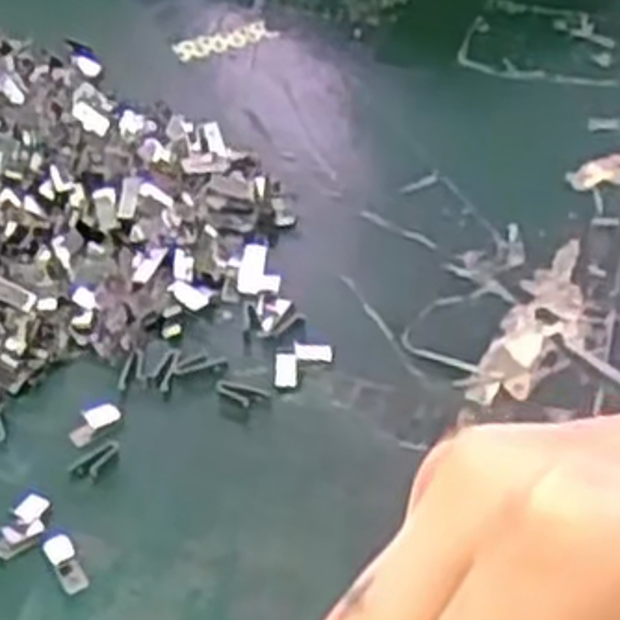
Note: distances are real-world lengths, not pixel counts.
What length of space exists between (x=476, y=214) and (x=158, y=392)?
4.45 inches

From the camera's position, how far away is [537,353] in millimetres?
343

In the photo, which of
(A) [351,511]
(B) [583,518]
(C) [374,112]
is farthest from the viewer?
(C) [374,112]

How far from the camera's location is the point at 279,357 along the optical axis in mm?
340

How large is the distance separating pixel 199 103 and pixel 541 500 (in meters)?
0.277

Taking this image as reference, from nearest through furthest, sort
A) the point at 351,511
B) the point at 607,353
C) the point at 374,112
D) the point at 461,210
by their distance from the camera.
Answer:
the point at 351,511 → the point at 607,353 → the point at 461,210 → the point at 374,112

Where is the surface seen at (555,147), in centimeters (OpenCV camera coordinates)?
(7.6, -5.0, 40.4)

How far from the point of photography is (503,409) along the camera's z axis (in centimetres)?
33.3

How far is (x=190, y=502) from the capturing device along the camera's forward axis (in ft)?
1.023

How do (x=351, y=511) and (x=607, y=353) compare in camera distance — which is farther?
(x=607, y=353)

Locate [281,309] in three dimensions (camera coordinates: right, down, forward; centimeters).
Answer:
(-0.8, 0.0, 35.5)

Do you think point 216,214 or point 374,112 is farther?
point 374,112

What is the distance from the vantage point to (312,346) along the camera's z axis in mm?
345

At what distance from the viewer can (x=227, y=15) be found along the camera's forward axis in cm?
47.3

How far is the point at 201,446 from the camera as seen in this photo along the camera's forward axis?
0.324 metres

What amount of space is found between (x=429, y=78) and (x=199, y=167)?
97 mm

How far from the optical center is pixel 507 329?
1.147 feet

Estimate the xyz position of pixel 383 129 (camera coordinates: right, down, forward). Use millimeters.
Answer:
(24, -59, 420)

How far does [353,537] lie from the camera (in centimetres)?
30.6

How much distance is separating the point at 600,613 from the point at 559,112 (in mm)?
268

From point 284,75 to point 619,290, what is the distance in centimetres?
14.6

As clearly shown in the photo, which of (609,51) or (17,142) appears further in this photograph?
(609,51)

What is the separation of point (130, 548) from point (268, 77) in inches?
7.76
